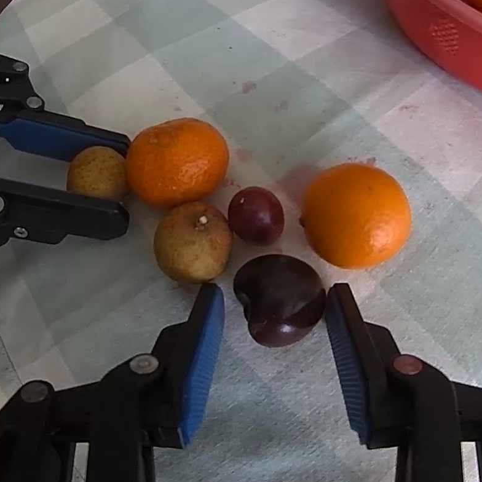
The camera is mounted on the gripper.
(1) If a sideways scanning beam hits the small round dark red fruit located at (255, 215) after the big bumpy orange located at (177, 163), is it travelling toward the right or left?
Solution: right
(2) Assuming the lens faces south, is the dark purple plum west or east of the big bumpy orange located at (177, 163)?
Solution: west
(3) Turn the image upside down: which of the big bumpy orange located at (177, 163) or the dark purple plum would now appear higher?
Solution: the dark purple plum
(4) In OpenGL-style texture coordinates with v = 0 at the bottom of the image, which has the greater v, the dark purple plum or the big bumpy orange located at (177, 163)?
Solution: the big bumpy orange
